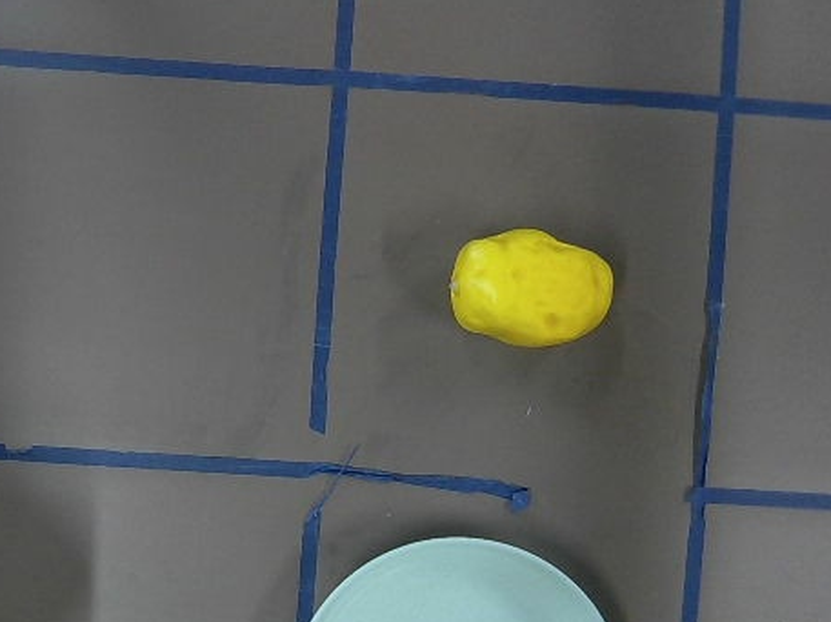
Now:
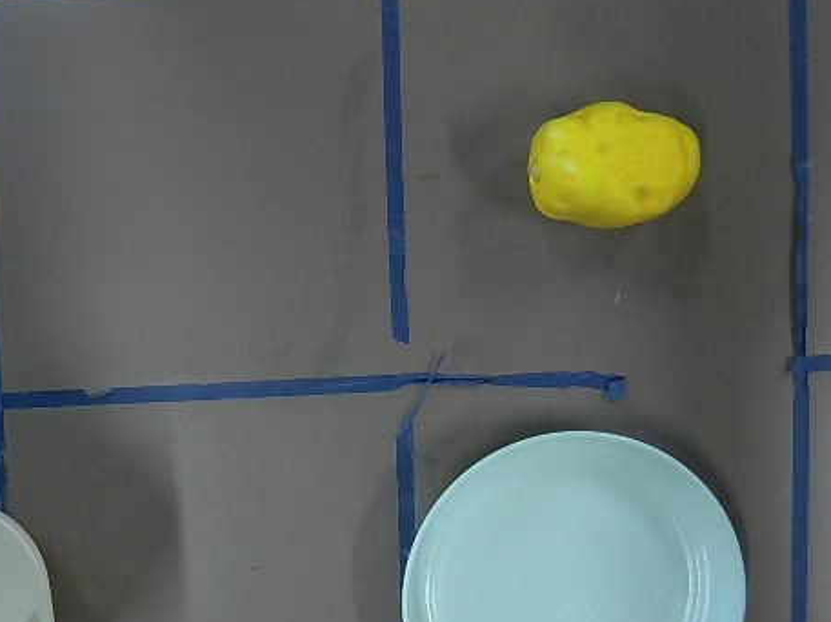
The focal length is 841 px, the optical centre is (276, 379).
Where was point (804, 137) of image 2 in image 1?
[719, 279]
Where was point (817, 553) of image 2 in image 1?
out of view
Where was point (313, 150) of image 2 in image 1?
[252, 239]
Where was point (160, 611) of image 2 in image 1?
out of view
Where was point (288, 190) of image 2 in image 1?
[223, 274]
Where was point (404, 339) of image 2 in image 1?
[321, 429]
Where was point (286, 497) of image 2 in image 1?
[190, 570]
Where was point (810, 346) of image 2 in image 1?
[709, 478]
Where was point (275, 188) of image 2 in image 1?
[211, 271]
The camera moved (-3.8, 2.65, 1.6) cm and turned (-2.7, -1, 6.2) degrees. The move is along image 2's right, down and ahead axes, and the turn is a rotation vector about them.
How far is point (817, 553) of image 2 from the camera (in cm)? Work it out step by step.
Same point in image 1: out of view, so can't triangulate
Estimated depth ≈ 50.7 cm
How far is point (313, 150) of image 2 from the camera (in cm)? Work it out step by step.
Same point in image 1: (252, 239)
Lens distortion: small
Corrected for the turn = (252, 239) rotated by (2.7, 1, -6.2) degrees = (249, 201)
Parallax in x = 249 - 313 = -64 px
Pixels from centre = 249 - 276 = -27 px
Depth = (focal length × move right - pixels from centre × move ahead) / parallax = (841 × (-3.8) - (-27) × 1.6) / (-64) = (-3195.8 - (-43.2)) / (-64) = -3152.6 / (-64) = 49.3 cm
